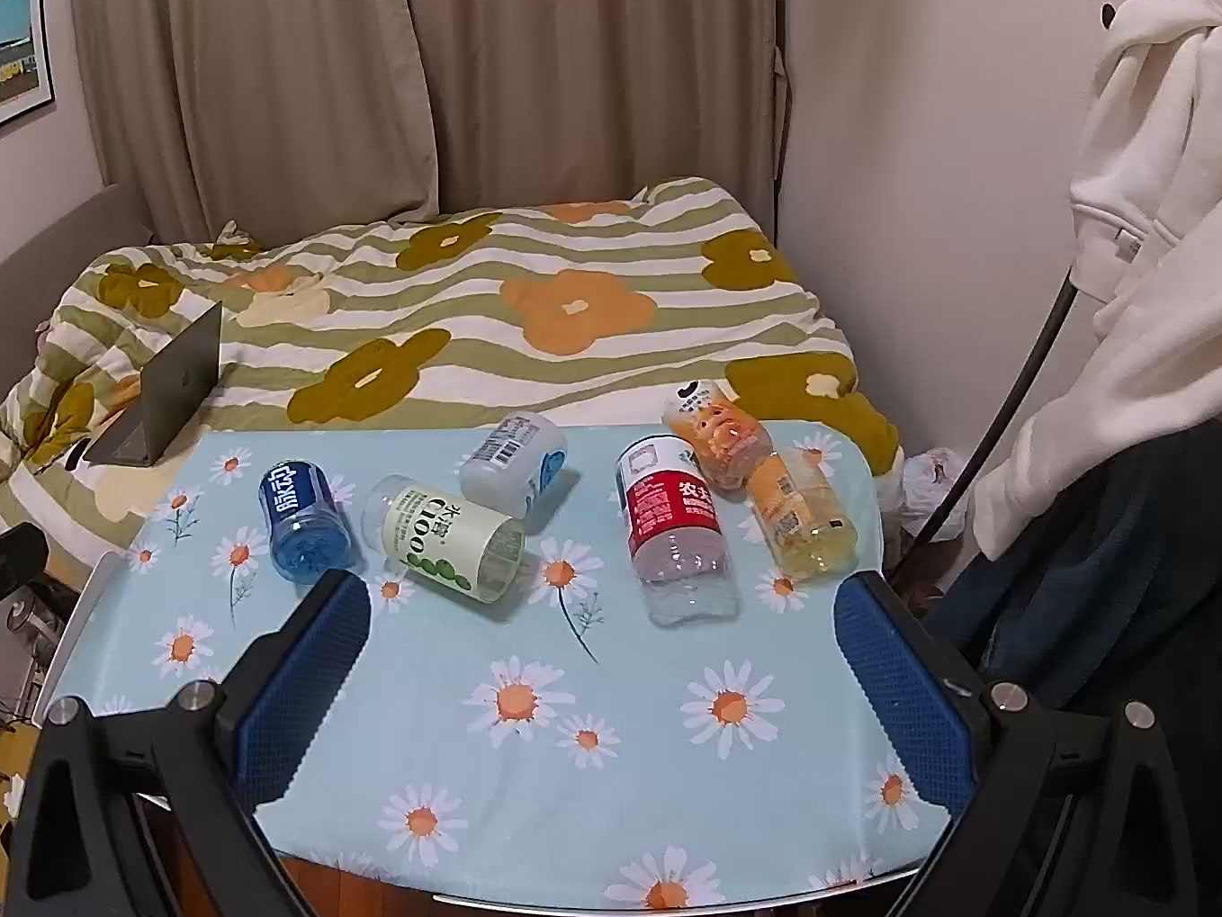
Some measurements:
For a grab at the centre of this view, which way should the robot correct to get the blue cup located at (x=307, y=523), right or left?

Left.

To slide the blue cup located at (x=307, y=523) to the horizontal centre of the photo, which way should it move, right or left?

Right.

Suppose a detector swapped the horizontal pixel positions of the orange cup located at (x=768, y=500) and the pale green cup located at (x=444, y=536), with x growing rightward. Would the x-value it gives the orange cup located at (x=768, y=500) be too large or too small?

Too small.

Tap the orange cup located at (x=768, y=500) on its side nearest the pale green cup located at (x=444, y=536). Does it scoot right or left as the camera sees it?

Right.

